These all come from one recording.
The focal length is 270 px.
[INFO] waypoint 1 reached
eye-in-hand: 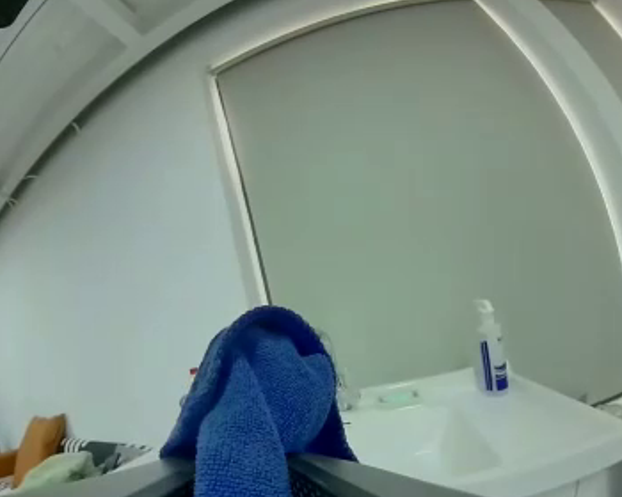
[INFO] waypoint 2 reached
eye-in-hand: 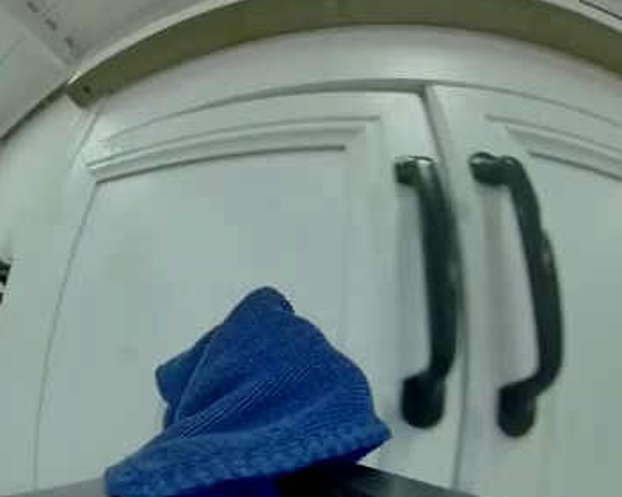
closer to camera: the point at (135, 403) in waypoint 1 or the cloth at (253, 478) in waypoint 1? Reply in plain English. Looking at the point at (135, 403) in waypoint 1 and the cloth at (253, 478) in waypoint 1, what sits nearer the lens is the cloth at (253, 478) in waypoint 1.
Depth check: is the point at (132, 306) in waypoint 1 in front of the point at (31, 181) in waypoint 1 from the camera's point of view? yes
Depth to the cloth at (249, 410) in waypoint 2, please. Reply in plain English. The camera sees the cloth at (249, 410) in waypoint 2 at a depth of 6.8 cm.
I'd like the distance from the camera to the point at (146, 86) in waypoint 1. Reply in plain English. The estimated depth of the point at (146, 86) in waypoint 1 from the camera is 135.1 cm.
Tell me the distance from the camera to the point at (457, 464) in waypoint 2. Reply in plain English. The image puts the point at (457, 464) in waypoint 2 at a depth of 7.6 cm.
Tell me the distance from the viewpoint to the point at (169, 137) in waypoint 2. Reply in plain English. The z-distance from the camera to the point at (169, 137) in waypoint 2 is 17.7 cm.
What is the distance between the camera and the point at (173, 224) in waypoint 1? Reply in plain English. As far as I can tell, the point at (173, 224) in waypoint 1 is 107.9 cm from the camera.
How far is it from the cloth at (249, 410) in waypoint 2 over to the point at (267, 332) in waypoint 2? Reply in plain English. Going straight from the cloth at (249, 410) in waypoint 2 to the point at (267, 332) in waypoint 2 covers 2.9 cm.
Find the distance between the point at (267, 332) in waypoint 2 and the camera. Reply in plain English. The camera sees the point at (267, 332) in waypoint 2 at a depth of 9.0 cm.
